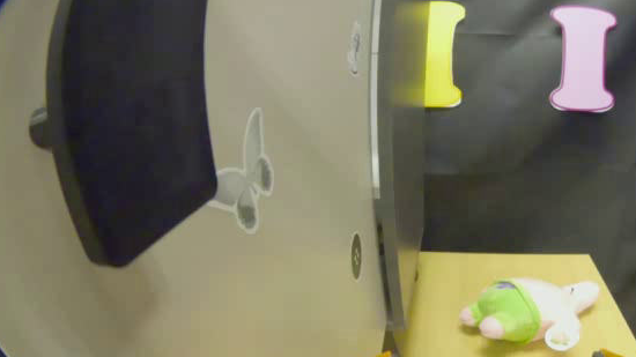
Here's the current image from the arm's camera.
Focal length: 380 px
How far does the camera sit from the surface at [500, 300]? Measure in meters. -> 0.423
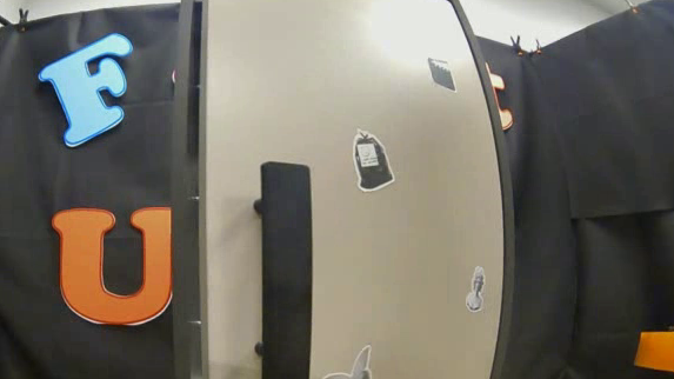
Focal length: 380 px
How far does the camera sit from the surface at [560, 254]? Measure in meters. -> 1.130
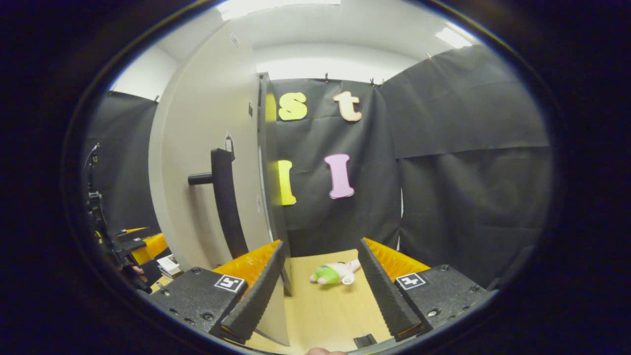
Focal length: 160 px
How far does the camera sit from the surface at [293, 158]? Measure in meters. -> 0.978
